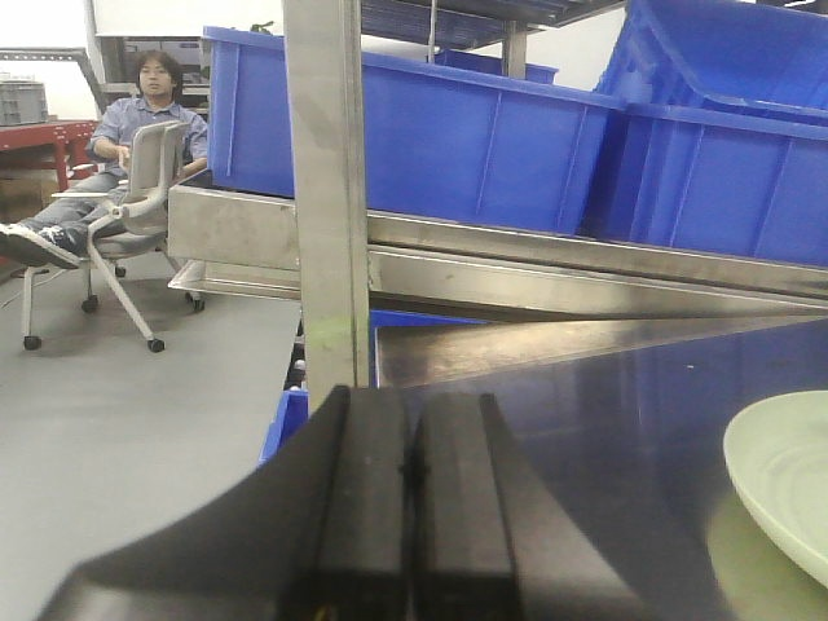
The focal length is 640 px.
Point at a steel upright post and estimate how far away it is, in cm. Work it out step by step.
Location: (324, 194)
Edges: (296, 204), (365, 202)
Apparent size = sqrt((365 - 296)^2 + (204 - 202)^2) = 69 px
Actual size ≈ 6.2 cm
Distance from the camera = focal length * actual size / apparent size = 640 * 6.2 / 69 = 57.5 cm
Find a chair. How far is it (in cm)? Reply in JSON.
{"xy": [155, 158], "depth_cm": 234.9}
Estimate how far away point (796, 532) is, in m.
0.320
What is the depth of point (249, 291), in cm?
64.7
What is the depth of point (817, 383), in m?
0.496
